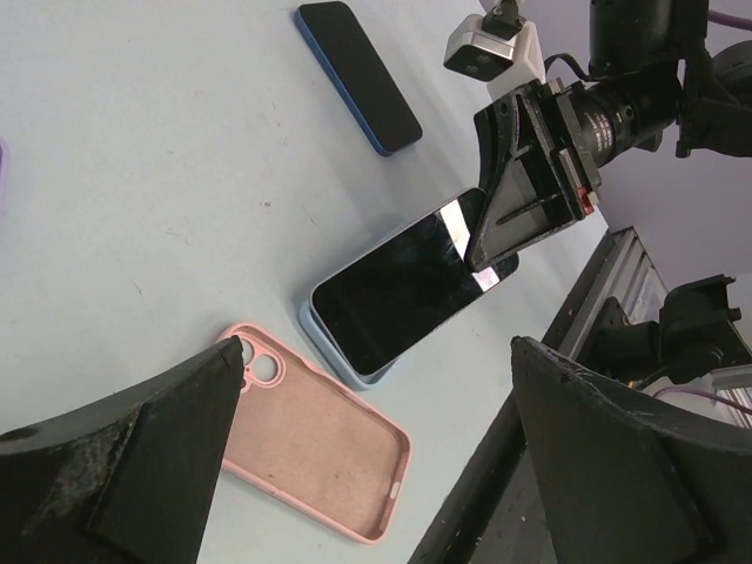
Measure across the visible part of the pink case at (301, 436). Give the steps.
Actual size ≈ 7.6 cm
Opposite edges: (270, 493), (334, 380)
Apparent size = √((334 - 270)² + (493 - 380)²) = 130 px
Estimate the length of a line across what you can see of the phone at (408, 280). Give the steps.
Actual size ≈ 7.0 cm
Opposite edges: (382, 244), (441, 324)
Apparent size = √((441 - 382)² + (324 - 244)²) = 99 px
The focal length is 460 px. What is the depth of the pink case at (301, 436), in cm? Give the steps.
Distance = focal length · actual size / apparent size = 460 · 7.6 / 130 = 26.9 cm
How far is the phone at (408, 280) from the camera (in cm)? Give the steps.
Distance = focal length · actual size / apparent size = 460 · 7.0 / 99 = 32.5 cm
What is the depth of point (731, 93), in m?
0.30
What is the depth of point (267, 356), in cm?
27.7
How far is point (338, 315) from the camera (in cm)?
30.5
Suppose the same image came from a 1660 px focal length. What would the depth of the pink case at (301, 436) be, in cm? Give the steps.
Distance = focal length · actual size / apparent size = 1660 · 7.6 / 130 = 97.0 cm
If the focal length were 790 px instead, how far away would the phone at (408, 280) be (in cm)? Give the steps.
Distance = focal length · actual size / apparent size = 790 · 7.0 / 99 = 55.9 cm
